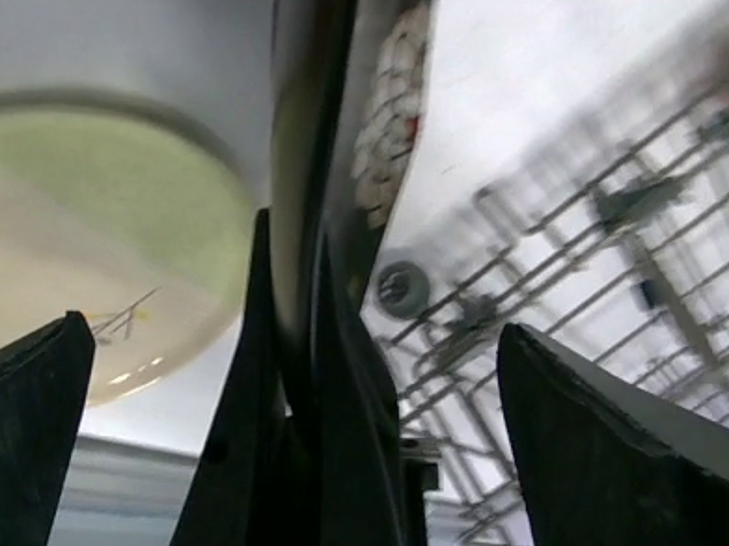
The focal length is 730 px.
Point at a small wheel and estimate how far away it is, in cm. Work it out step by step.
Location: (405, 287)
Endpoints: (402, 261), (402, 319)
Apparent span = 319 - 261 = 58 px
Actual span ≈ 3.3 cm
Distance from the camera = focal length · actual span / apparent span = 730 · 3.3 / 58 = 41.5 cm
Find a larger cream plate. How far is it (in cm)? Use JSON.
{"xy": [15, 215], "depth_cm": 30.8}
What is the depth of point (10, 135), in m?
0.278
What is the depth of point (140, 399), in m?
0.457
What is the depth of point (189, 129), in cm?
31.6
